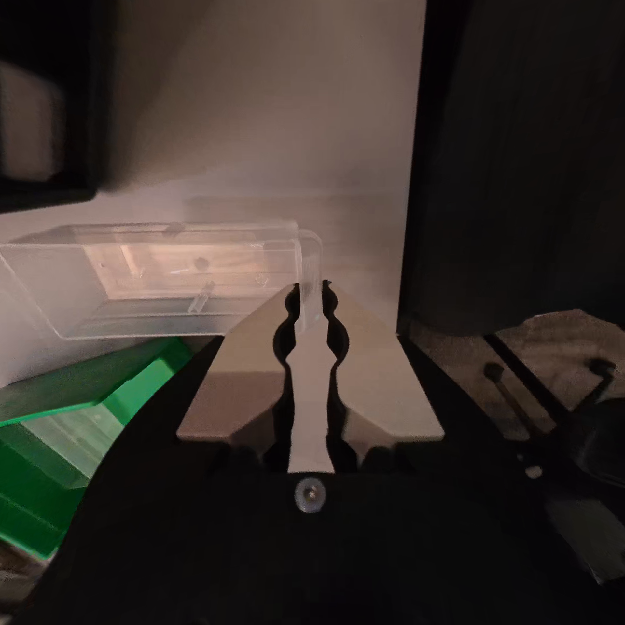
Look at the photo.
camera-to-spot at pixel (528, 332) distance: 0.984 m.
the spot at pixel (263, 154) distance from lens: 0.187 m.
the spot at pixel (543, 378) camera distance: 1.094 m.
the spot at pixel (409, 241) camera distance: 0.214 m.
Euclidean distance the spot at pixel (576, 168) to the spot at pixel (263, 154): 0.214 m.
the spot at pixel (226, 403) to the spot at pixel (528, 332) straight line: 1.238 m.
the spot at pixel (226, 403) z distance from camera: 0.071 m.
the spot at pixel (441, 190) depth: 0.193 m.
